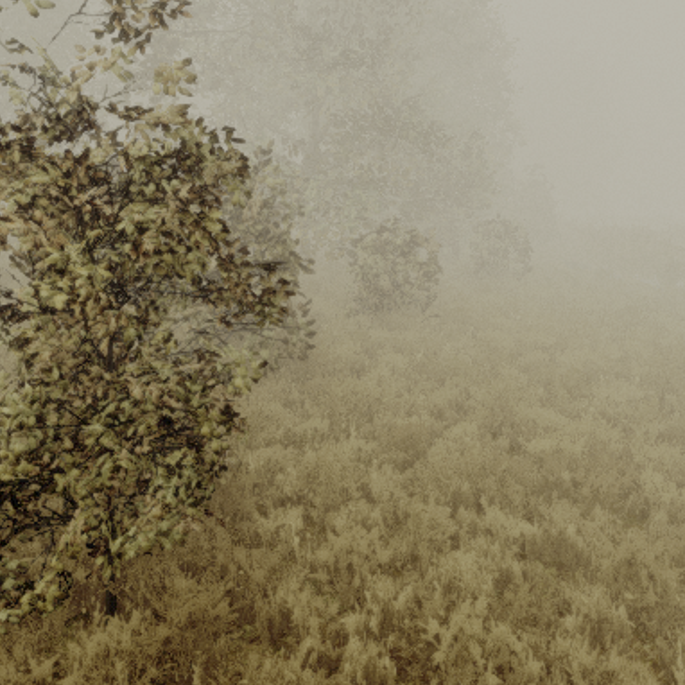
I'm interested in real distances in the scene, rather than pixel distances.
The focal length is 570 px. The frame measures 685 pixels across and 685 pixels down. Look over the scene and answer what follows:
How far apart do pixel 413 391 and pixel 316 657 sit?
4.94m

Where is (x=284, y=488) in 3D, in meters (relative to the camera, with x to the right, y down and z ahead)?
(-0.58, 1.45, 6.22)

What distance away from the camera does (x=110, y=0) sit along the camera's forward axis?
2934 millimetres

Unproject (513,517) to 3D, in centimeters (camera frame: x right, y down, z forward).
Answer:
(172, 169, 591)

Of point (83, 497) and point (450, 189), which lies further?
point (450, 189)

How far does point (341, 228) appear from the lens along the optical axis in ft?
48.2

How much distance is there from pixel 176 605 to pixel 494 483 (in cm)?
341

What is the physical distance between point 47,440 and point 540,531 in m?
4.30

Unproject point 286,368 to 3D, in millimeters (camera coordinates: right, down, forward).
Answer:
(-886, 364, 9504)

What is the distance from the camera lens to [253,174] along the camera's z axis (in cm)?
841

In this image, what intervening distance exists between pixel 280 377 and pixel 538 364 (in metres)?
4.53

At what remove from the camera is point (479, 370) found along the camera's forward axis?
9.91 m

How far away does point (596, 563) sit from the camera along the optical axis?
16.9 feet

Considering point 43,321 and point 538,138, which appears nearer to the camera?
point 43,321

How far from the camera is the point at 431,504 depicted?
5751mm

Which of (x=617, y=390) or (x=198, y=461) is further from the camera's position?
(x=617, y=390)

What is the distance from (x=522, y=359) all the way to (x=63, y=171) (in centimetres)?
841

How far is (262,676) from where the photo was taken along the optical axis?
400cm

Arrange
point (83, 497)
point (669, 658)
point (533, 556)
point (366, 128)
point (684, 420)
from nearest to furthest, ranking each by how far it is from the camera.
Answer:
point (83, 497) < point (669, 658) < point (533, 556) < point (684, 420) < point (366, 128)

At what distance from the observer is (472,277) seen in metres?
19.2

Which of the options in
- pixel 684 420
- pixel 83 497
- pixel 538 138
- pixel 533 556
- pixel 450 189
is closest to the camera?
pixel 83 497

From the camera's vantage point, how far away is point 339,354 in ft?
30.8
